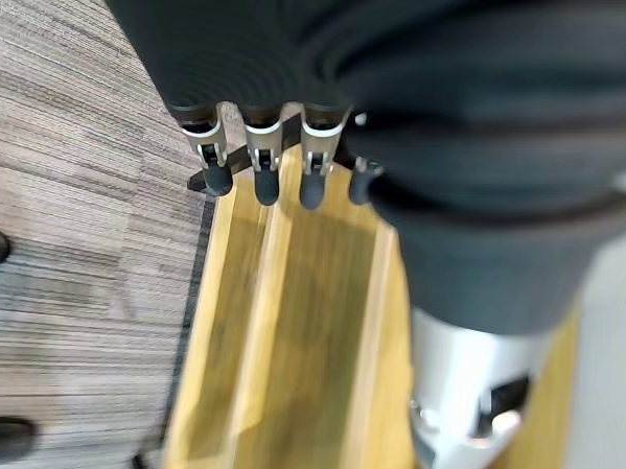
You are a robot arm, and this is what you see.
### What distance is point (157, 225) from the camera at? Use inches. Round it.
23 in

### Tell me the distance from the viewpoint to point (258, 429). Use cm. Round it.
38 cm

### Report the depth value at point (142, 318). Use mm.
554 mm

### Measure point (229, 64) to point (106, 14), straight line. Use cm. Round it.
66 cm

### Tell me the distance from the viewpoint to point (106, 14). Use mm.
546 mm

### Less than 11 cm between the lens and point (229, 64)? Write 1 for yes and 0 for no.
1

